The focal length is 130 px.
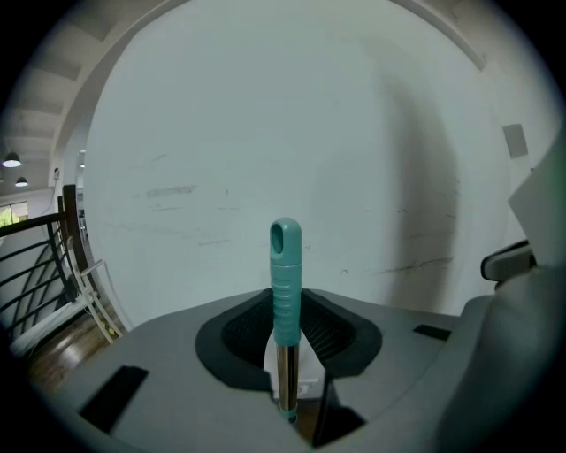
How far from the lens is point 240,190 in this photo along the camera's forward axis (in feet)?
0.65

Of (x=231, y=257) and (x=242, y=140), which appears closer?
(x=242, y=140)

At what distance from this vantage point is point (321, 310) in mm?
71

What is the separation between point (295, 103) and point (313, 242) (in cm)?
23.0

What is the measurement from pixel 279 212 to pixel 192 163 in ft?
0.57

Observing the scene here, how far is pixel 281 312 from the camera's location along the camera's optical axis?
0.09 m

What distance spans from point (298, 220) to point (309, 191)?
4.7 cm

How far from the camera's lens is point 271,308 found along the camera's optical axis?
91 mm

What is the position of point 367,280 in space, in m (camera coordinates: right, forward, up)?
(0.158, 0.220, -0.104)

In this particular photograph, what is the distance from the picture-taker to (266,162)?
0.623 ft

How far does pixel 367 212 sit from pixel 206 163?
278 millimetres

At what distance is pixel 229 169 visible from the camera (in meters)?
0.19

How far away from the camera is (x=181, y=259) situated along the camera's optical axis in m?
0.23

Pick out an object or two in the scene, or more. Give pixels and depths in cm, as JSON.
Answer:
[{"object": "single mop", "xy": [286, 269], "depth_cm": 9.2}]

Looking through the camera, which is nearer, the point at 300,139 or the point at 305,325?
the point at 305,325

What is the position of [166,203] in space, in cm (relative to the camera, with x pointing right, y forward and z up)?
(-22.7, 20.7, 4.2)

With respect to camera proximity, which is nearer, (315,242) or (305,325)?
(305,325)

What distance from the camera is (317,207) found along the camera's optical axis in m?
0.20
